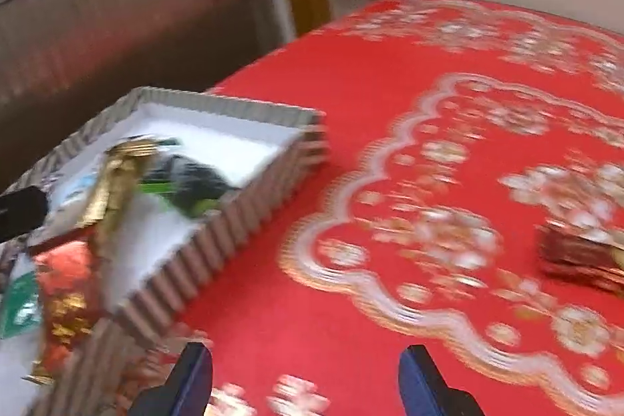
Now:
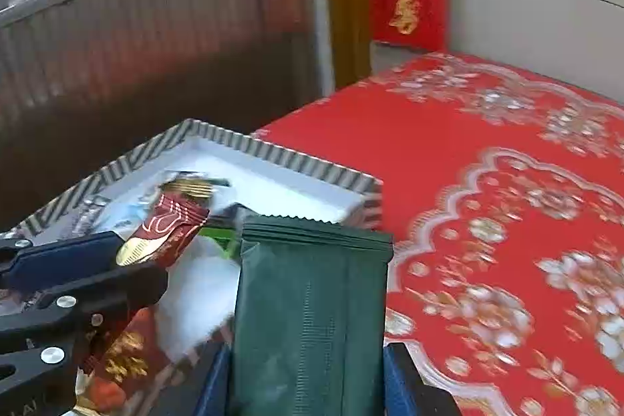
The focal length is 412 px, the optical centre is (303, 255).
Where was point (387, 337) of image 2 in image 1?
[336, 269]
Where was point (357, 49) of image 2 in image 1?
[315, 4]
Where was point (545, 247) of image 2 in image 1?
[511, 163]
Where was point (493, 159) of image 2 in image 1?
[451, 84]
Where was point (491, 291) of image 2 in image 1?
[451, 212]
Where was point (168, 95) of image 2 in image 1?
[127, 72]
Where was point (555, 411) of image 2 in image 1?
[531, 336]
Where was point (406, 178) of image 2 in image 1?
[358, 112]
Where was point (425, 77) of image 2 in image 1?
[382, 18]
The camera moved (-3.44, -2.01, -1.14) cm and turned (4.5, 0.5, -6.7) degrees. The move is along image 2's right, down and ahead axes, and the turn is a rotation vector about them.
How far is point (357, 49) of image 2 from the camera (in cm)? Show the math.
Same point in image 1: (315, 4)
Lens distortion: too large to triangulate
Estimated depth ≈ 74.2 cm
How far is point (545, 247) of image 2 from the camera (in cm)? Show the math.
Same point in image 1: (511, 163)
Lens distortion: too large to triangulate
Estimated depth ≈ 26.7 cm
